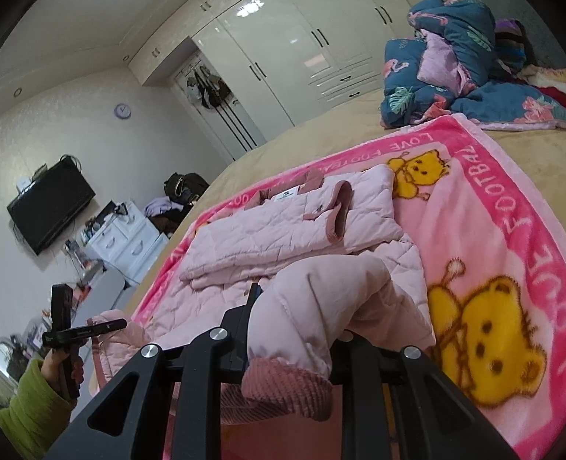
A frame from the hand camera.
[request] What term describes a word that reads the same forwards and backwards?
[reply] A palindrome
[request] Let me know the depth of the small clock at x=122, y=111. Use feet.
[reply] about 6.4 ft
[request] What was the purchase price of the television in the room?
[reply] The price of the television cannot be determined from the photo.
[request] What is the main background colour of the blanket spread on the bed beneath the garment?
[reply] Bright pink
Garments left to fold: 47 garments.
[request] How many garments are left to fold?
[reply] There are 47 garments left to fold.
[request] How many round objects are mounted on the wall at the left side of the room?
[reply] There is one round object mounted on that wall.
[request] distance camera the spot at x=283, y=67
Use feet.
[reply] about 6.7 ft
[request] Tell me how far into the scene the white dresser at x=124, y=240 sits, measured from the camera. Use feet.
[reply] about 4.7 ft
